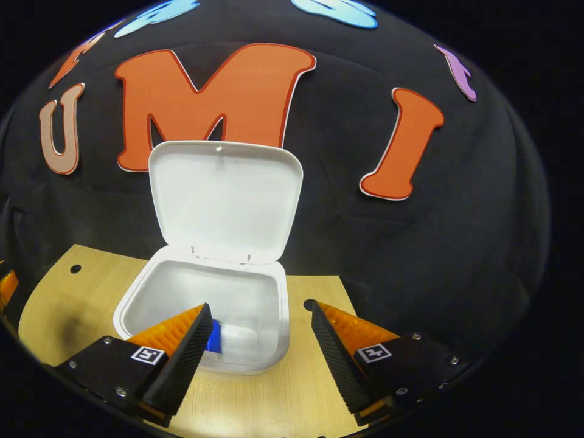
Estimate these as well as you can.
The spot at x=333, y=103 sits 26.2 cm from the camera.
The spot at x=301, y=330 is at a depth of 43.0 cm.
Comparing the spot at x=107, y=198 and the spot at x=151, y=314, the more distant object is the spot at x=107, y=198.
Subtracting the depth of the spot at x=410, y=128 from that of the spot at x=317, y=239 gives 18.9 cm.
The spot at x=121, y=253 has a depth from the camera of 41.7 cm.
A straight line from the spot at x=107, y=198 to the spot at x=410, y=128 would be 66.8 cm long.
Between the spot at x=317, y=239 and the spot at x=151, y=314, the distance is 40.2 cm.
